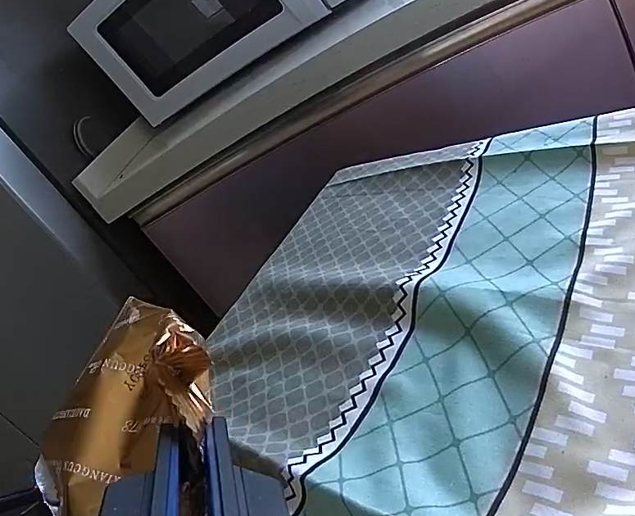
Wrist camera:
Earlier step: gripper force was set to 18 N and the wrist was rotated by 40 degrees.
**Question:** So is the spot at column 325, row 350 further from the camera than 50 centimetres, would you say? True or false?
**Answer:** False

**Question:** How far does the gold wrapper at column 134, row 394 lie from the point of view of this shot? A rough figure will do.
**Answer:** The depth of the gold wrapper at column 134, row 394 is 14 centimetres.

**Question:** What's the camera depth reading for the spot at column 390, row 406? A rough figure will do.
**Answer:** In camera coordinates, the spot at column 390, row 406 has a depth of 23 centimetres.

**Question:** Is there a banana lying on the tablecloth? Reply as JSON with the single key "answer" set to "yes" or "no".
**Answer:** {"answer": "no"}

**Question:** How far is the gold wrapper at column 134, row 394 located from the spot at column 550, row 0? A rough figure will do.
**Answer:** The direct distance between the gold wrapper at column 134, row 394 and the spot at column 550, row 0 works out to 58 centimetres.

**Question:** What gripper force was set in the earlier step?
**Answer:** 18 N

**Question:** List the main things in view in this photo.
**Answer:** White microwave, counter, purple cabinets, patterned tablecloth, gold wrapper, gripper jaws

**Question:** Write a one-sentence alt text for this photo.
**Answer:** A tilted view of a kitchen shows a gripper at a shiny gold wrapper beside a table with a patterned cloth.

